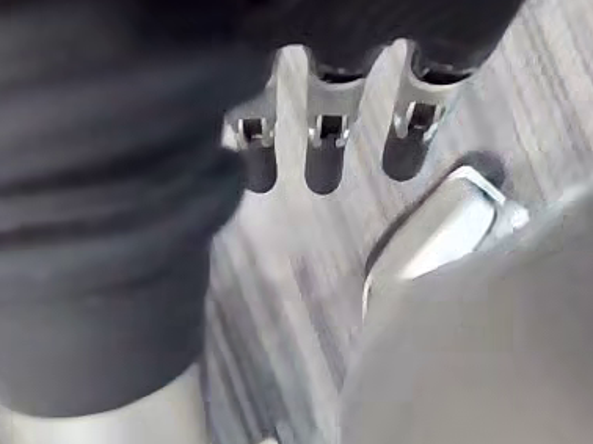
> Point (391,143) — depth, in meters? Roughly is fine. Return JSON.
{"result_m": 0.16}
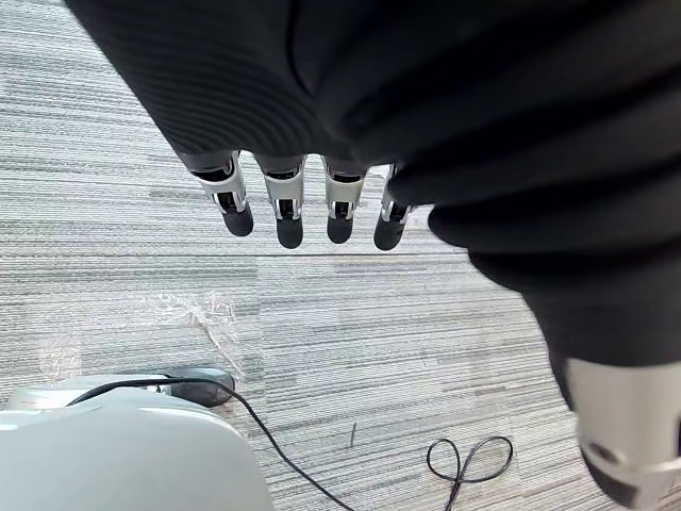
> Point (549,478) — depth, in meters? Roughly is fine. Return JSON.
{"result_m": 0.75}
